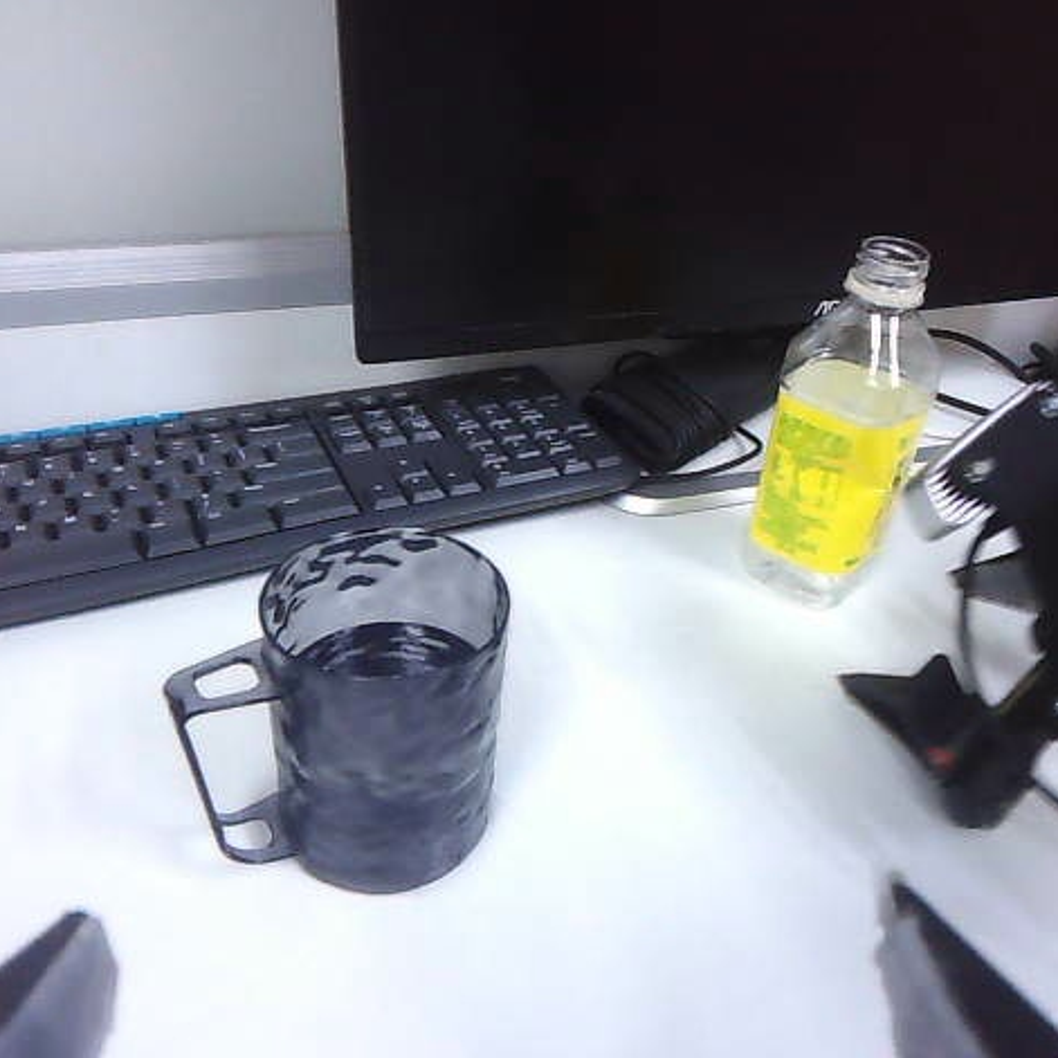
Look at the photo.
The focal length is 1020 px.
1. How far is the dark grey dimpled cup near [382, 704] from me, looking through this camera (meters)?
About 0.289 meters from the camera.
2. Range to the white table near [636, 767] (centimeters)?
About 39.5 centimeters.
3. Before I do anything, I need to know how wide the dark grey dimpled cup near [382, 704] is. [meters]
My estimate is 0.097 meters.
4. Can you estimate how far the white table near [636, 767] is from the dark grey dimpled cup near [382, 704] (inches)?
Best guess: 5.4 inches.
